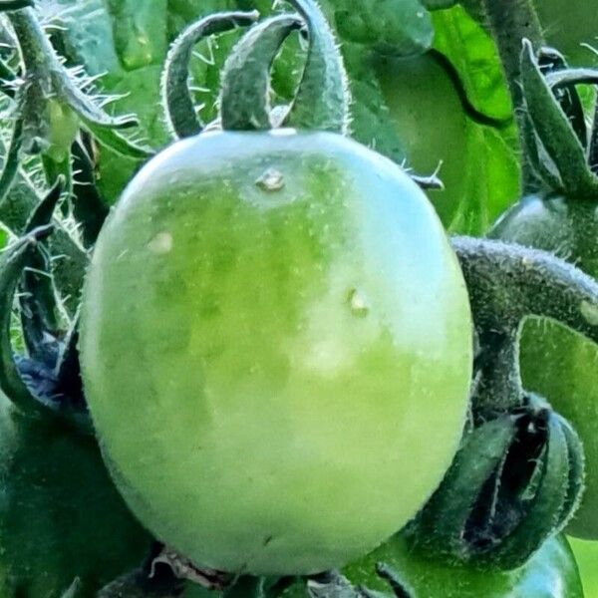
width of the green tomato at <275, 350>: 3 centimetres
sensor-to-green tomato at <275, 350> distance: 16 centimetres
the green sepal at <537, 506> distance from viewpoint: 19 centimetres
